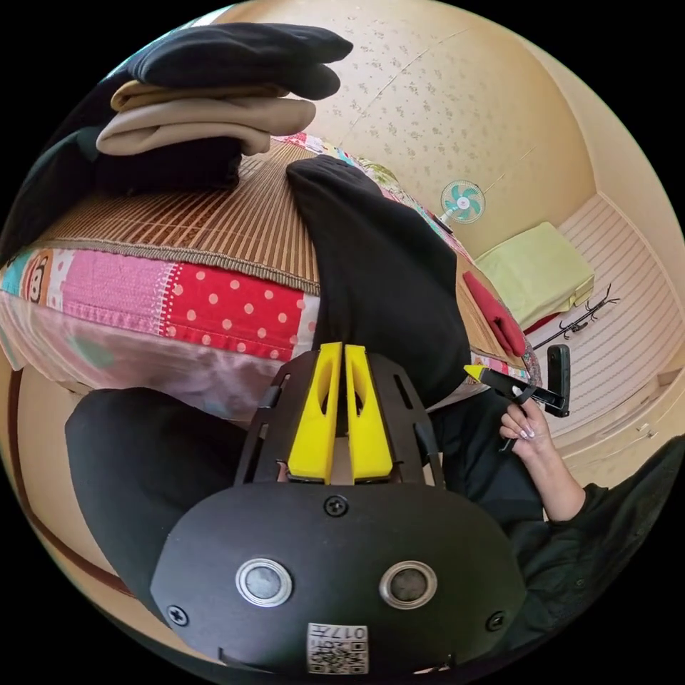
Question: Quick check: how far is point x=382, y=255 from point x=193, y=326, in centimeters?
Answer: 25.7 centimeters

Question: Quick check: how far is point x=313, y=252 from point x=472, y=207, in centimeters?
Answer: 172.1 centimeters

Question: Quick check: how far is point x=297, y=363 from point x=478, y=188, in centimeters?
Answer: 185.3 centimeters

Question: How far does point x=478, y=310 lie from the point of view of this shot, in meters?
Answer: 0.566 meters

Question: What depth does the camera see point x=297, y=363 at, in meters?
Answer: 0.104 meters

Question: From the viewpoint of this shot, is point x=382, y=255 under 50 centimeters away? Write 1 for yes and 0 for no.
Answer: 1

